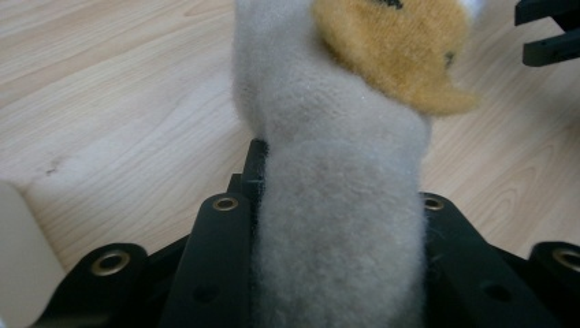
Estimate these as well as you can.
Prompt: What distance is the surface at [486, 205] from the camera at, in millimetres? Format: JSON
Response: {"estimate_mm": 267}

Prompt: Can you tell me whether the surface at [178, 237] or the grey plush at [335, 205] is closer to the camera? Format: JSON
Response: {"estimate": "grey plush at [335, 205]"}

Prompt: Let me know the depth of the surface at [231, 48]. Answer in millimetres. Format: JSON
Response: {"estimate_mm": 251}

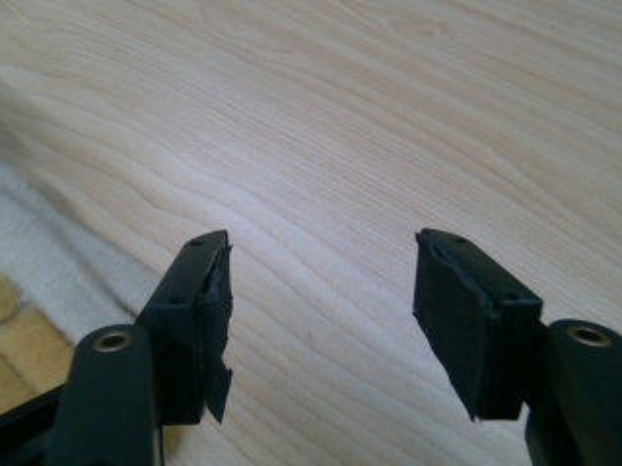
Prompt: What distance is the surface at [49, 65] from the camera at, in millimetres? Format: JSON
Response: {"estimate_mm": 245}

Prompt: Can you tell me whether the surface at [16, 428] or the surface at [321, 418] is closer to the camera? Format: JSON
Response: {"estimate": "surface at [16, 428]"}

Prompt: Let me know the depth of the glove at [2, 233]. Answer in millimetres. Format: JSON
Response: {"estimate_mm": 148}

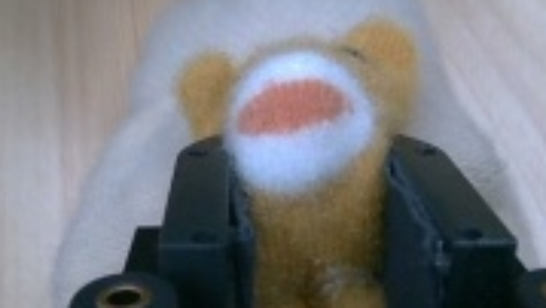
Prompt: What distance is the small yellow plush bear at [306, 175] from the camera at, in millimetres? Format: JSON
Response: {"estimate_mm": 85}

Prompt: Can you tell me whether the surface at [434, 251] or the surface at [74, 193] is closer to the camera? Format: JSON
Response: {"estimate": "surface at [434, 251]"}

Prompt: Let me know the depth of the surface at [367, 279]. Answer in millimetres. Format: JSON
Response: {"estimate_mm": 90}

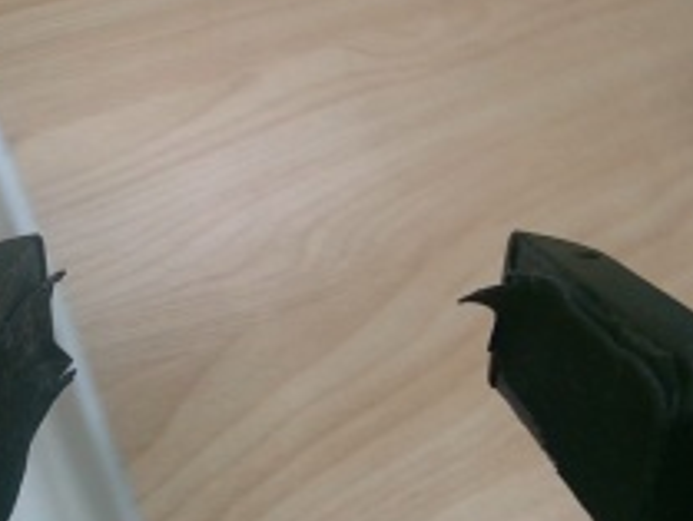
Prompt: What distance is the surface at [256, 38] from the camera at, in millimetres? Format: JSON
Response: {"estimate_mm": 300}

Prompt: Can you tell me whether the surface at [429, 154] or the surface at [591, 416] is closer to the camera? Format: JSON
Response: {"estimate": "surface at [591, 416]"}

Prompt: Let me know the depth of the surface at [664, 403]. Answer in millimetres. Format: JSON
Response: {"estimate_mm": 77}

